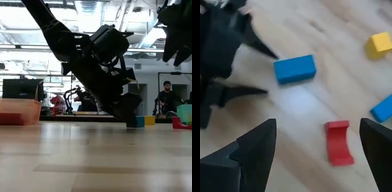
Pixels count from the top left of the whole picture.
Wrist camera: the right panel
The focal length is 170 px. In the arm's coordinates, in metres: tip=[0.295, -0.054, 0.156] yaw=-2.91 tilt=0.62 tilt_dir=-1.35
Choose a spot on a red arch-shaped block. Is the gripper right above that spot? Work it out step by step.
Red arch-shaped block: at (337, 141)
Going straight down, the gripper lands at: (307, 136)
Offset right in the image ≈ 0.044 m
Offset up in the image ≈ -0.007 m
Image right, in the arm's axes = (cos(yaw), sin(yaw)) = (cos(-2.91), sin(-2.91)) = (-0.973, -0.230)
Image up, in the arm's axes = (-sin(yaw), cos(yaw)) = (0.230, -0.973)
Move = offset right × image right + offset up × image up = 0.044 × (-0.973, -0.230) + (-0.007) × (0.230, -0.973) = (-0.044, -0.003) m
Goal = tip + move = (0.295, -0.054) + (-0.044, -0.003) = (0.251, -0.057) m
Length of the move = √((-0.044)² + (-0.003)²) = 0.044 m
Lined up (within 0.02 m)? 0.044 ≥ 0.02, so no
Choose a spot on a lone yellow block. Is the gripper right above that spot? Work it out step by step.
Lone yellow block: at (379, 44)
Going straight down, the gripper lands at: (307, 136)
Offset right in the image ≈ 0.116 m
Offset up in the image ≈ 0.142 m
Image right, in the arm's axes = (cos(yaw), sin(yaw)) = (cos(-2.91), sin(-2.91)) = (-0.973, -0.230)
Image up, in the arm's axes = (-sin(yaw), cos(yaw)) = (0.230, -0.973)
Move = offset right × image right + offset up × image up = 0.116 × (-0.973, -0.230) + 0.142 × (0.230, -0.973) = (-0.080, -0.165) m
Goal = tip + move = (0.295, -0.054) + (-0.080, -0.165) = (0.215, -0.219) m
Length of the move = √((-0.080)² + (-0.165)²) = 0.183 m
Lined up (within 0.02 m)? 0.183 ≥ 0.02, so no
